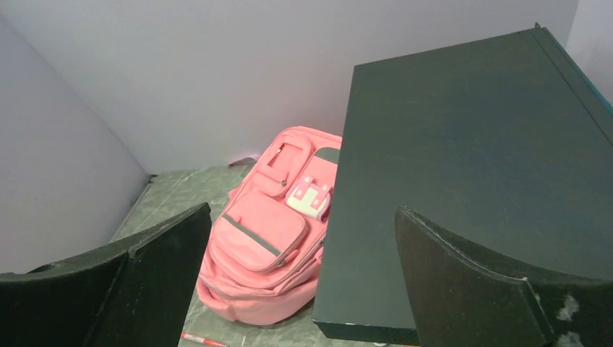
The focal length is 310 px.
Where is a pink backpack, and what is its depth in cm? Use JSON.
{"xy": [256, 285], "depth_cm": 57.4}
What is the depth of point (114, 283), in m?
0.078
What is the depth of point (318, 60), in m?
0.689
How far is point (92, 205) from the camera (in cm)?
91.4
